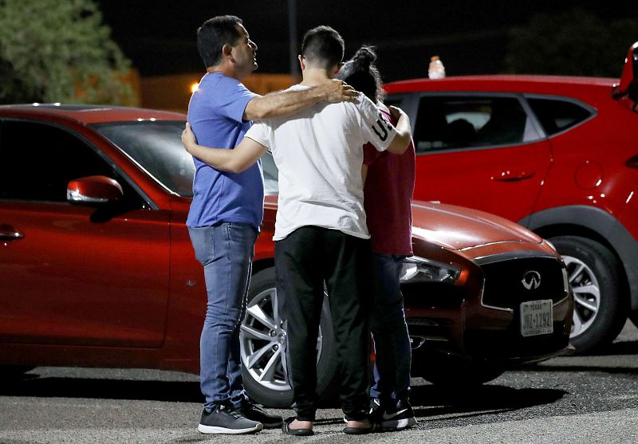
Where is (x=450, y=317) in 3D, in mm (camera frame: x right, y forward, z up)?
(640, 12187, -467)

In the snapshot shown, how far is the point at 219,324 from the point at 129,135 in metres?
2.77

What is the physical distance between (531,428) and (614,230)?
17.0 ft

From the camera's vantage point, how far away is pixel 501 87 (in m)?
17.5

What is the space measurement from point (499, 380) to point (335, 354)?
2.71 meters

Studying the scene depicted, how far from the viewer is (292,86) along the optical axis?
35.8 feet

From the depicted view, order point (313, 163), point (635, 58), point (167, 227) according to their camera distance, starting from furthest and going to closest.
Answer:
point (635, 58), point (167, 227), point (313, 163)

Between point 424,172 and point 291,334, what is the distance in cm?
671

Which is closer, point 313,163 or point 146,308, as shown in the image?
point 313,163

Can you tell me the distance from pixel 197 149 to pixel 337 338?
3.50 feet

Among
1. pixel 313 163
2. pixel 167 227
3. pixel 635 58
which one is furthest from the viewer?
pixel 635 58

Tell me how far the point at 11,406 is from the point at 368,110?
3.90 meters

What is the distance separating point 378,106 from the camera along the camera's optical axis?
11156 millimetres

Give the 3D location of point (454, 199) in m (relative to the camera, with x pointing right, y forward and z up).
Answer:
(0.93, 17.11, 0.15)

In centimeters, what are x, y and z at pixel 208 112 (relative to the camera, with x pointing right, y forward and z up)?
(-50, 1123, 49)

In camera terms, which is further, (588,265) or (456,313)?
(588,265)

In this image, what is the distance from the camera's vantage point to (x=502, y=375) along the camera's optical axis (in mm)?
15109

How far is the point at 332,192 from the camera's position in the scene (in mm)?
10500

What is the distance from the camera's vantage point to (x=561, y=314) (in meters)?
13.2

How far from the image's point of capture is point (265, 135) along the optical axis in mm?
10727

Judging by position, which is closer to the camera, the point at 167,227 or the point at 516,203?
the point at 167,227

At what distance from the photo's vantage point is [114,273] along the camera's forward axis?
12.8m

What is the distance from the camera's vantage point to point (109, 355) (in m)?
13.1
